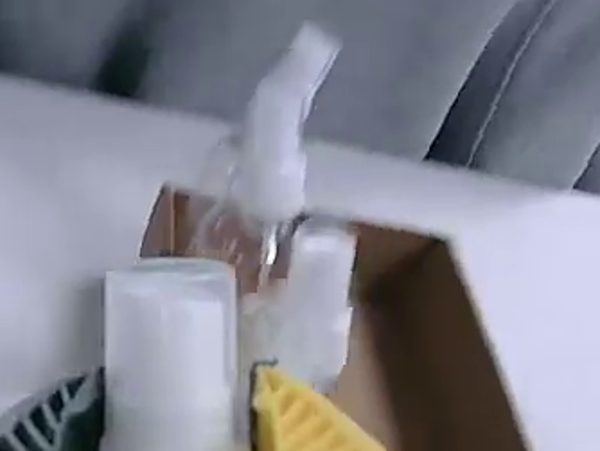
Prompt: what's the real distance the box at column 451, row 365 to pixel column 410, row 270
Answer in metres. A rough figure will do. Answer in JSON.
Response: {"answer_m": 0.06}

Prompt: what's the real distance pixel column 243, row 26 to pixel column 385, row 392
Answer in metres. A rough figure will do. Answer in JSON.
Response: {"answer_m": 0.22}

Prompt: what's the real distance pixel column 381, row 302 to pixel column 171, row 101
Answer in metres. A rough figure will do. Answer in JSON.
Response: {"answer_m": 0.18}

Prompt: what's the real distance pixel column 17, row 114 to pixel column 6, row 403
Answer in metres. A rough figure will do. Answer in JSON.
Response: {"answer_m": 0.18}

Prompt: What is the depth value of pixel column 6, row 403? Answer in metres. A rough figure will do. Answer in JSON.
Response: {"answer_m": 0.31}

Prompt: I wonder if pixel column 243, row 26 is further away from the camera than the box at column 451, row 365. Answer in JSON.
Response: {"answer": true}

